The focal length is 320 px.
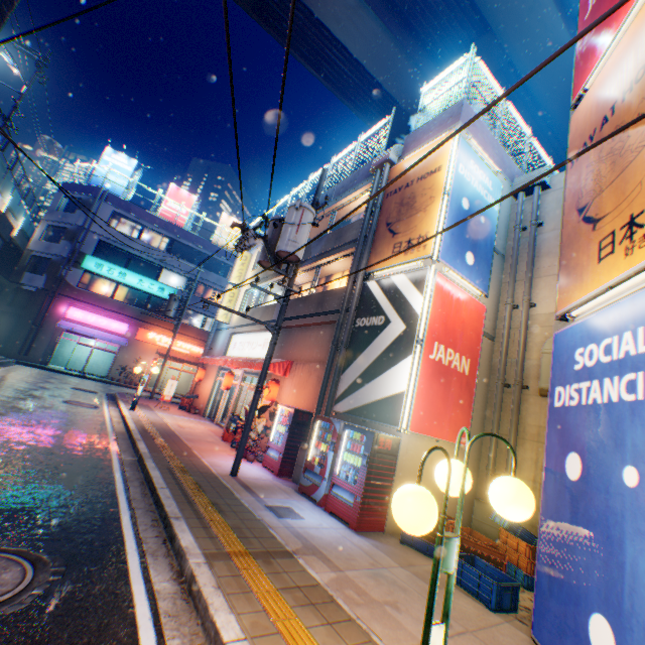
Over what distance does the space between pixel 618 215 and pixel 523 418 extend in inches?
254

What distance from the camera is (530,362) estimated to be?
9383mm

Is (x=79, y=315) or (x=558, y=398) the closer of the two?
(x=558, y=398)

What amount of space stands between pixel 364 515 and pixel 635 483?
505 centimetres

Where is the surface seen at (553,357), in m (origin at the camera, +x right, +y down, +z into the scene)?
(3.77, 0.57, 5.26)

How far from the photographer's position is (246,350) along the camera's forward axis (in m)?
18.2

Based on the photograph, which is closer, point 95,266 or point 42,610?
point 42,610

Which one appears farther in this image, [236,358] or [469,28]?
[469,28]

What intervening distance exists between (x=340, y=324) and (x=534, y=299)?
6047mm

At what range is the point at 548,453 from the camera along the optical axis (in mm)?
4832

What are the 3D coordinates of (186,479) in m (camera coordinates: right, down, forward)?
(-3.06, 3.54, 7.29)

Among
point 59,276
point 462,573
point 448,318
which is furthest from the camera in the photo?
point 59,276

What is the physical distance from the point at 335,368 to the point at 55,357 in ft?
100

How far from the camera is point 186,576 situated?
160 inches

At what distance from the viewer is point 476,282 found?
9.97 meters

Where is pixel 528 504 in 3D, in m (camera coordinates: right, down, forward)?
(1.38, 1.21, 2.15)

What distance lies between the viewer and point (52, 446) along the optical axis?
7777mm

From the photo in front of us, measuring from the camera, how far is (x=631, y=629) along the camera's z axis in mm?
2922

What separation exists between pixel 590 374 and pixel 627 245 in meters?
1.69

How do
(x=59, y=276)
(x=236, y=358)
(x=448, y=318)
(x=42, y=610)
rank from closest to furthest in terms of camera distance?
(x=42, y=610) < (x=448, y=318) < (x=236, y=358) < (x=59, y=276)

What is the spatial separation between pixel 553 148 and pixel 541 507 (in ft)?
99.4

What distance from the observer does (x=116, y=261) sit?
97.1ft

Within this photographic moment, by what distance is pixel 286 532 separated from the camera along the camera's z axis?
586cm
